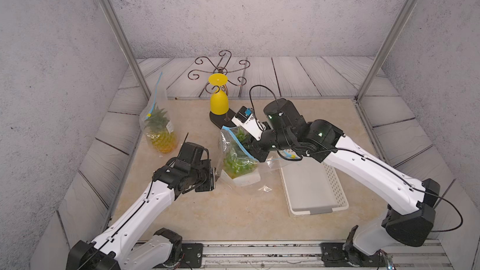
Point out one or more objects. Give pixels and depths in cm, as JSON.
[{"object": "yellow plastic wine glass", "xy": [219, 100], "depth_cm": 89.7}, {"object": "white perforated plastic basket", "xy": [309, 188], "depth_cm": 87.8}, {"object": "copper wire glass stand", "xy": [221, 117], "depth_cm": 111.8}]
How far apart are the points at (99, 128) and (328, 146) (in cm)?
81.4
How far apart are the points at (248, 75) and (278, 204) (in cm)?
63.9
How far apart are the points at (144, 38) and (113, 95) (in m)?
0.29
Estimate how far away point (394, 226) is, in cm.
44.6
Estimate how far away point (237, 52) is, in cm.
106.3
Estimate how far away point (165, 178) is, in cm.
56.6
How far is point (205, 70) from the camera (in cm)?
89.5
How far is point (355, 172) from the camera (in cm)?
44.8
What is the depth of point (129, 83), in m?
1.10
